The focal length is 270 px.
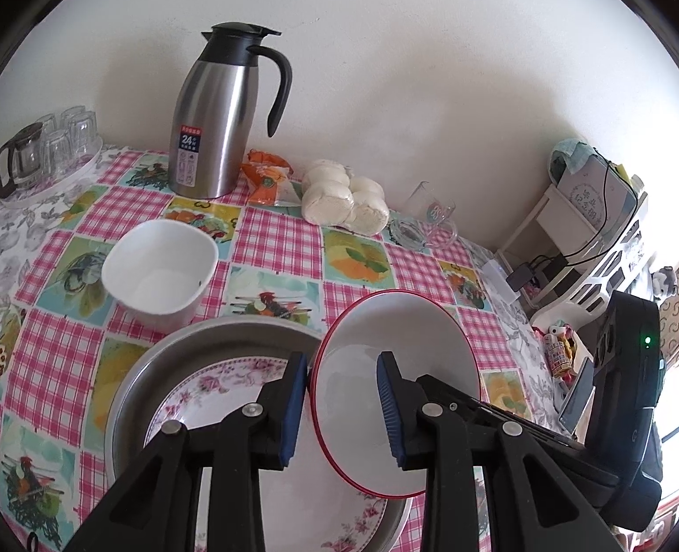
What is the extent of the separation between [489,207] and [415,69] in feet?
1.363

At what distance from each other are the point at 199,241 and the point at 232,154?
18.8 centimetres

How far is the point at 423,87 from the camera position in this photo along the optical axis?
16.68 inches

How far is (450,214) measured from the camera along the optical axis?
0.455m

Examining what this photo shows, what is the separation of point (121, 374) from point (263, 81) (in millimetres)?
500

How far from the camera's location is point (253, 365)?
19.0 cm

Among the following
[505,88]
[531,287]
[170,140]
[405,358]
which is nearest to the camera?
[405,358]

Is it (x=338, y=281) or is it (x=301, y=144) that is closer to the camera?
(x=338, y=281)

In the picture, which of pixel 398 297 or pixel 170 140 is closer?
pixel 398 297

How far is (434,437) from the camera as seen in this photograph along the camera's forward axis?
0.064 metres

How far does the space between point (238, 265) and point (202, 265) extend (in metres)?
0.063

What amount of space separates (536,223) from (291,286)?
74.6cm

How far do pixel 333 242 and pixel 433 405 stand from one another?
357 mm

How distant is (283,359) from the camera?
0.200 meters

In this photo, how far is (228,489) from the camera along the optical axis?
0.044m

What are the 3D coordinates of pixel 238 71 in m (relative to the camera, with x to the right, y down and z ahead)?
(-0.133, -0.274, 0.266)

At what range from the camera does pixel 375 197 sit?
429mm

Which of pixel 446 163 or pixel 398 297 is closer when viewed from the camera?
pixel 398 297

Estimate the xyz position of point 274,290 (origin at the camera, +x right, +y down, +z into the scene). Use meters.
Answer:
(-0.078, 0.017, 0.318)

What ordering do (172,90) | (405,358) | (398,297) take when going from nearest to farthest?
(398,297) → (405,358) → (172,90)

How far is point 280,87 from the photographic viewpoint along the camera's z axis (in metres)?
0.292

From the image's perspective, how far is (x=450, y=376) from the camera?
0.161 meters

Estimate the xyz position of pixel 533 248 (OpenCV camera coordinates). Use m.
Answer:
(0.642, -0.100, 0.730)
